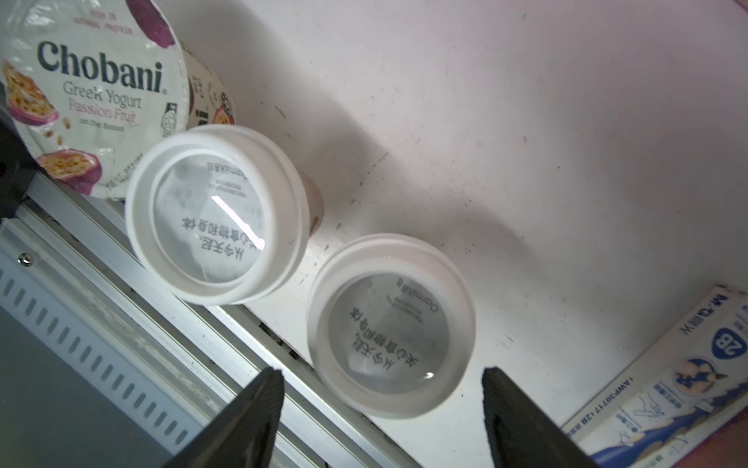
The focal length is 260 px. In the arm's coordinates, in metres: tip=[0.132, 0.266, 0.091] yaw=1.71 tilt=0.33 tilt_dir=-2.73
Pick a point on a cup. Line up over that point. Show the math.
Cup: pixel (391, 325)
Going straight down, the gripper lands at: (377, 357)
Gap right in the picture ~ 0.006 m
Gap up in the picture ~ 0.013 m
Picture right, in the arm's axes = (cos(yaw), sin(yaw)) = (cos(1.71), sin(1.71)) = (-0.139, 0.990)
Picture up, in the arm's axes = (-sin(yaw), cos(yaw)) = (-0.990, -0.139)
Move = gap right * picture right + gap up * picture up = 0.006 * (-0.139, 0.990) + 0.013 * (-0.990, -0.139) = (-0.014, 0.004) m
Target = tip + move = (0.132, 0.266) + (-0.014, 0.004) = (0.118, 0.270) m
Distance to move = sqrt((-0.014)**2 + 0.004**2) = 0.015 m
Already lined up (within 0.02 m)? 0.015 < 0.02, so yes
